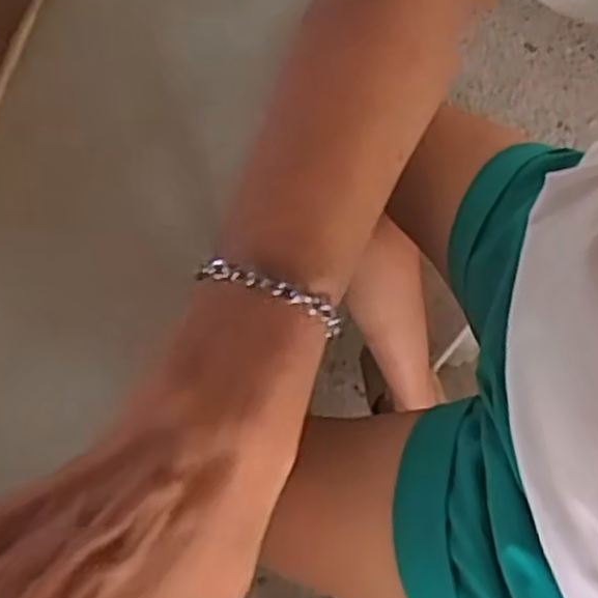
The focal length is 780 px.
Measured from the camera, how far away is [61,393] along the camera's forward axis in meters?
0.329

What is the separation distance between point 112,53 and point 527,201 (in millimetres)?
296

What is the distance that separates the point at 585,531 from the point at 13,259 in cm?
28.8

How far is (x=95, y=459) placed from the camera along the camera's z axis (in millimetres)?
246

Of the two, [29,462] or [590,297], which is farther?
[590,297]

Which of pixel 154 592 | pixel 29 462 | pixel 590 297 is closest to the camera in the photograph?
pixel 154 592

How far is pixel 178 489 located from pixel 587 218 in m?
0.270

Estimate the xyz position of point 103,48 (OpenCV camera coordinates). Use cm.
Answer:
(-9.9, -12.8, 39.4)

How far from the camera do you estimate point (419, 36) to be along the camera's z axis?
274 mm

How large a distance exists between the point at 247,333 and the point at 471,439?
0.899ft

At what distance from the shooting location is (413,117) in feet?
0.926

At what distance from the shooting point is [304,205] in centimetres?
25.9

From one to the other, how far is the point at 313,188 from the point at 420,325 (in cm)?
58.9

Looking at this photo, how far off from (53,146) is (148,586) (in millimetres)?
214

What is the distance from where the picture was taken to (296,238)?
25.8 cm

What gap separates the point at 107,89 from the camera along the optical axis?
38.3 cm

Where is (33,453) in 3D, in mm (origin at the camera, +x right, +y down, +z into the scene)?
(-100, 56, 324)

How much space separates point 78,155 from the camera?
14.47 inches

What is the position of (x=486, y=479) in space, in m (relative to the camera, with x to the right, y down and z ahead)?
(0.110, 0.102, 0.469)

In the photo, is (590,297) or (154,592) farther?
(590,297)

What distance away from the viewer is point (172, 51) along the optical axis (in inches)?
15.31

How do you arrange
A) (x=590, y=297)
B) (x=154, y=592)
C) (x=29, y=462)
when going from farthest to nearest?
(x=590, y=297)
(x=29, y=462)
(x=154, y=592)
